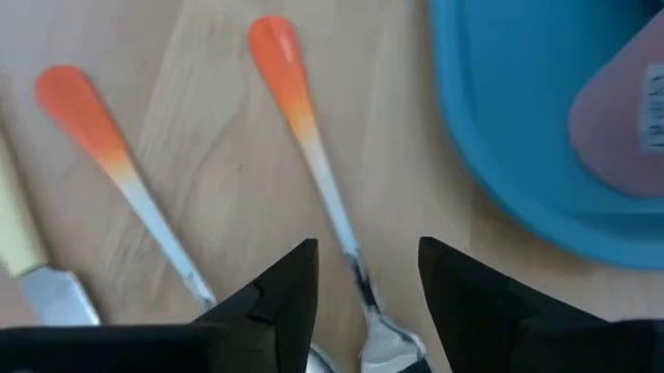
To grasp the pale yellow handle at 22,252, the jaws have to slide left.
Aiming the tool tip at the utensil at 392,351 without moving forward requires 0.4 in to the right and 1.5 in down.
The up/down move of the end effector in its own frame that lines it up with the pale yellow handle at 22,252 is 0.3 in down.
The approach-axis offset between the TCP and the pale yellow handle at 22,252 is 0.4 in.
